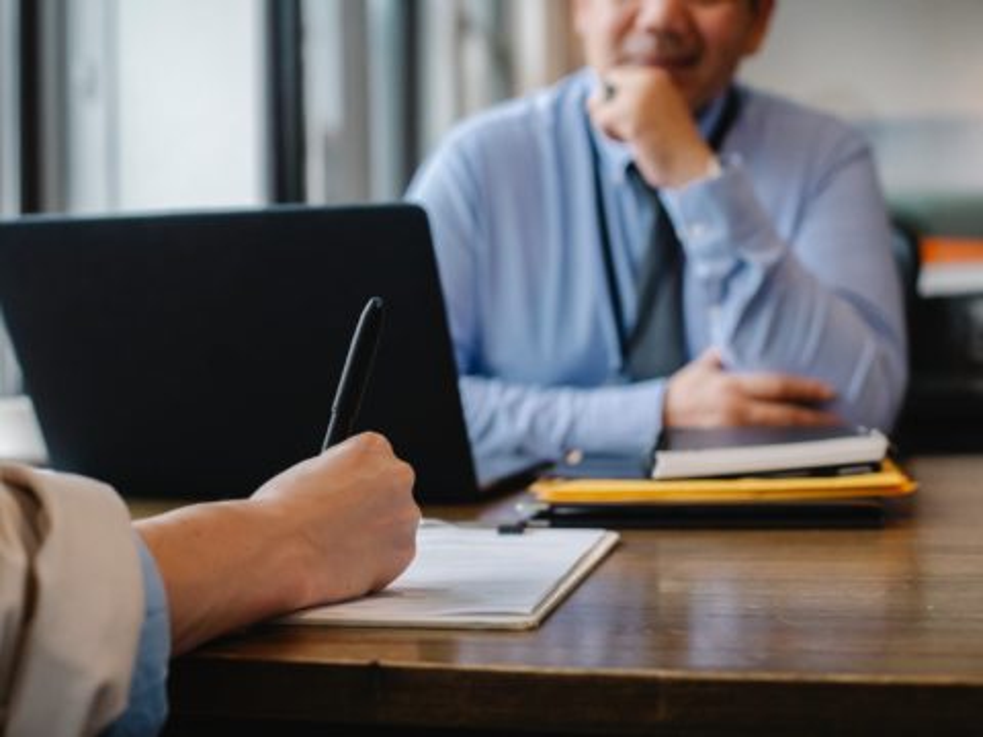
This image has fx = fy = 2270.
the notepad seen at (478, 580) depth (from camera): 1.2 metres.
